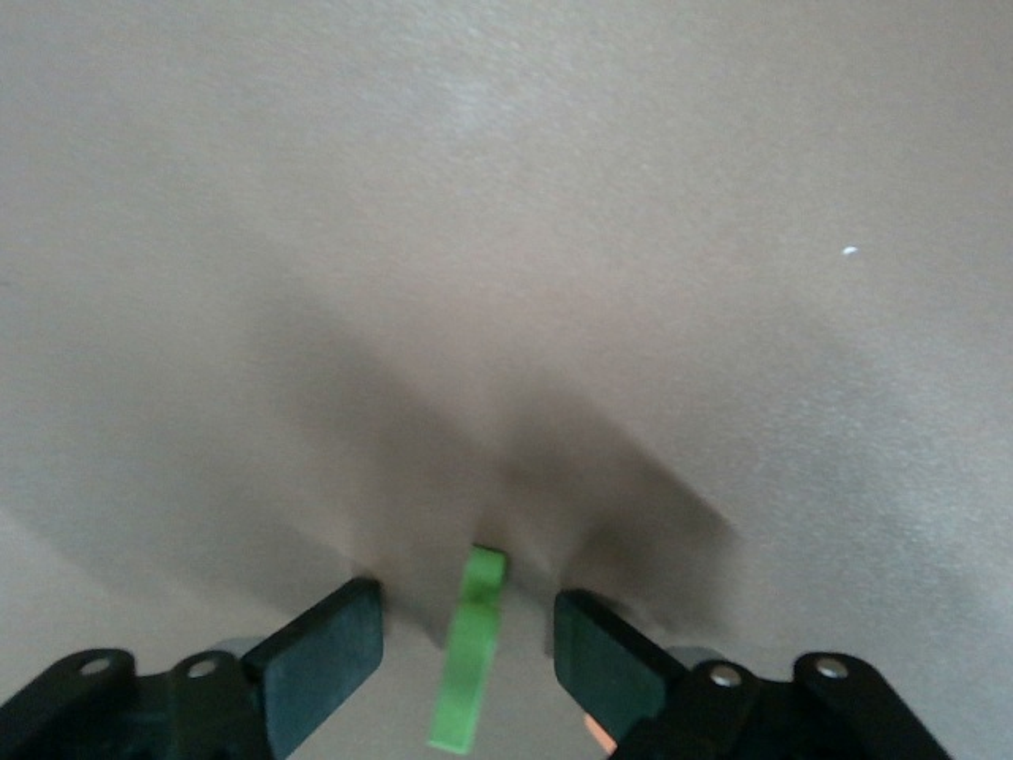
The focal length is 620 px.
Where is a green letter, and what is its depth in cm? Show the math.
Pixel: (472, 656)
Edge pixels: (447, 645), (493, 656)
Size in pixels = sqrt((493 - 447)**2 + (656 - 645)**2) = 47 px
Physical size ~ 1.0 cm
Distance = focal length * physical size / size in pixels = 620 * 1.0 / 47 = 13.2 cm
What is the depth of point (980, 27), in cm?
10.9
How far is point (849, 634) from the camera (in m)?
0.137
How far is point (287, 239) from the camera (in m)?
0.129
